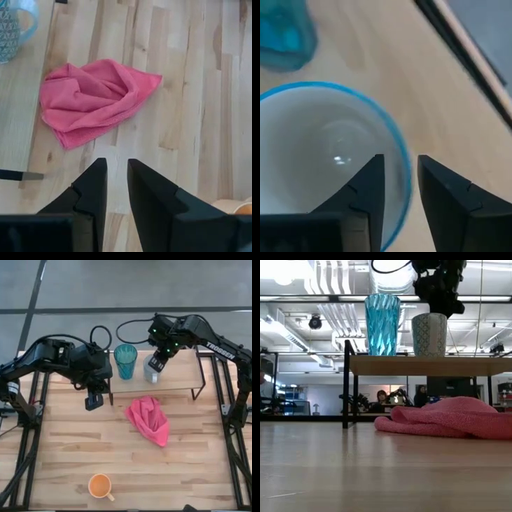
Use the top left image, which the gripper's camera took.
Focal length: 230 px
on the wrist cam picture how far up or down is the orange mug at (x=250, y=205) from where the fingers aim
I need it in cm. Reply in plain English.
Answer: Measured in the wrist cam image, the orange mug at (x=250, y=205)'s vertical distance from the end effector's aim line is 19.6 cm down.
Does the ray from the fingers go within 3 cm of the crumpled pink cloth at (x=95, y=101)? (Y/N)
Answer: N
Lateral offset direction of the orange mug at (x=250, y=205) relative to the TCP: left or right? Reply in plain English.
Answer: Relative to the gripper, the orange mug at (x=250, y=205) is on the right.
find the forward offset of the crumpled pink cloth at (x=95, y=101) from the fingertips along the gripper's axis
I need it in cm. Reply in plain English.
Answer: In the gripper's forward direction, the gap from the tips to the crumpled pink cloth at (x=95, y=101) measures 34.5 cm.
